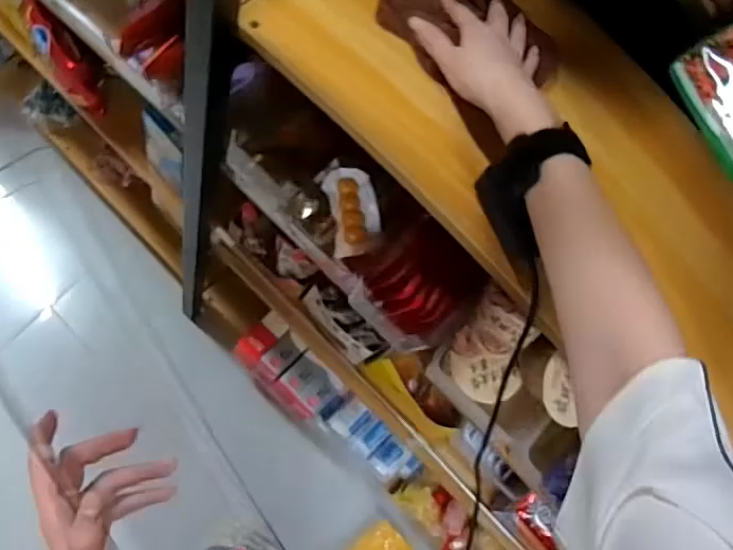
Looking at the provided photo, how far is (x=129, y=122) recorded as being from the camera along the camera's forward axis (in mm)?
920

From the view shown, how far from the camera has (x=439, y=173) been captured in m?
0.477

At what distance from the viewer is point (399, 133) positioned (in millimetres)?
478

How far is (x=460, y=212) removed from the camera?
477mm

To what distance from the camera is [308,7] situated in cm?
49.1

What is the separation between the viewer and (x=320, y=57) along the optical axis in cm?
47.8

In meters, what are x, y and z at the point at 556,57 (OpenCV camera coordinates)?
(0.180, -0.191, 0.550)

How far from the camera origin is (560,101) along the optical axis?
53.2 cm

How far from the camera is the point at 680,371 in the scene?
0.974 feet

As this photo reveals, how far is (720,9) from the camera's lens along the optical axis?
1.213ft
